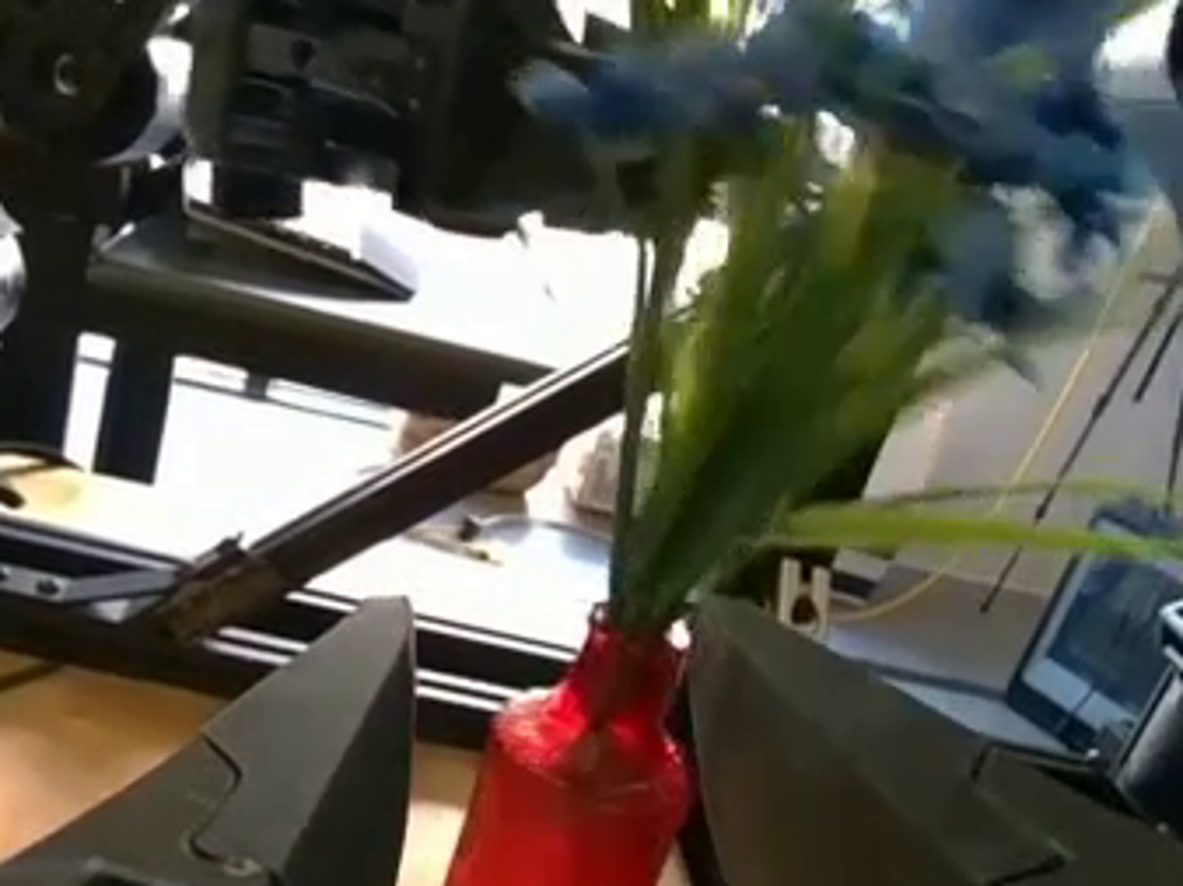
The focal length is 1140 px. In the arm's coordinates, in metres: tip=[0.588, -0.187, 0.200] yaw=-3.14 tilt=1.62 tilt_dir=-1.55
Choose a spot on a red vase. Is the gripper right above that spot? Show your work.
Red vase: at (551, 849)
Going straight down, the gripper lands: below the picture
Offset right in the picture ≈ 0.055 m
Offset up in the picture ≈ 0.151 m
Picture right, in the arm's axes = (cos(yaw), sin(yaw)) = (cos(-3.14), sin(-3.14)) = (-1.000, -0.002)
Picture up, in the arm's axes = (-sin(yaw), cos(yaw)) = (0.002, -1.000)
Move = offset right × picture right + offset up × picture up = 0.055 × (-1.000, -0.002) + 0.151 × (0.002, -1.000) = (-0.055, -0.151) m
Target = tip + move = (0.588, -0.187) + (-0.055, -0.151) = (0.533, -0.338) m
Length of the move = √((-0.055)² + (-0.151)²) = 0.161 m
Lined up (within 0.02 m)? 0.161 ≥ 0.02, so no
